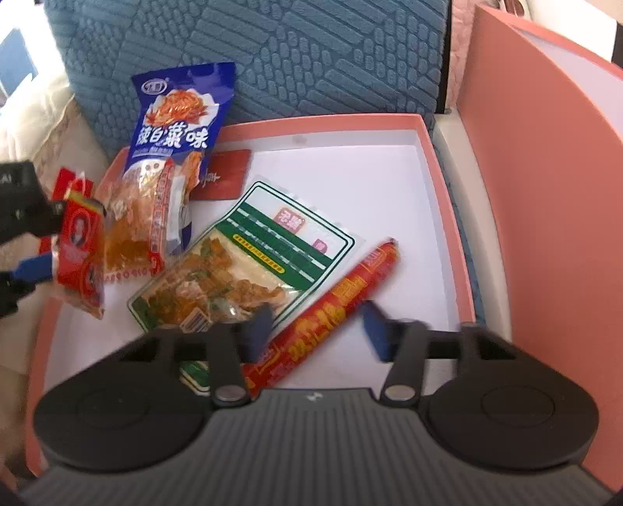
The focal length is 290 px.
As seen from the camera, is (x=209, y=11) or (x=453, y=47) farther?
(x=453, y=47)

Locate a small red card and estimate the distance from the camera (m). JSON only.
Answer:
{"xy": [222, 175], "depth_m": 0.248}

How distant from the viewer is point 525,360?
5.8cm

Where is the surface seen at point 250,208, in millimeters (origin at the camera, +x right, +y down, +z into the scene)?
(-55, -29, 226)

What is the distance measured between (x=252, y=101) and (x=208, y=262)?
15.8 centimetres

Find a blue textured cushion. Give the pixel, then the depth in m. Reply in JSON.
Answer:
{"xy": [312, 51], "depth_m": 0.203}

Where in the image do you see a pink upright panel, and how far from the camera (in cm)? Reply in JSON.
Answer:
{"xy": [545, 175], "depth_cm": 11.3}

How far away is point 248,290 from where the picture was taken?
0.179m

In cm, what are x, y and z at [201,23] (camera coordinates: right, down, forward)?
(-9.9, -18.8, 17.6)

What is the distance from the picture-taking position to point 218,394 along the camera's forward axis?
5.5cm

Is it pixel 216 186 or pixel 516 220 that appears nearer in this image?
pixel 516 220

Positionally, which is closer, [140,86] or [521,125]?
[521,125]

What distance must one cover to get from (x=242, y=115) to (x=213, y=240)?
132mm

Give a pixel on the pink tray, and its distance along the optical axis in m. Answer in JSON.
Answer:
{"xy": [425, 141], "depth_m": 0.214}

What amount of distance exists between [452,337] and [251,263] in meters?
0.144

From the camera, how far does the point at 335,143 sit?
0.826 feet

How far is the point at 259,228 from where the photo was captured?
0.212 metres

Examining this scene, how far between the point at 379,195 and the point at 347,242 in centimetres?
5.1

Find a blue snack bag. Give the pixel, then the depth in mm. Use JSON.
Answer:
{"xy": [175, 117], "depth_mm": 236}

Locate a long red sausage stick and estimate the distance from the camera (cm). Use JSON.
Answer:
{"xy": [343, 300], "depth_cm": 15.4}

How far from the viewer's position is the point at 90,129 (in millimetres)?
223

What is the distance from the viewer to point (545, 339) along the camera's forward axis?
4.10 inches

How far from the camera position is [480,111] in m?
0.196
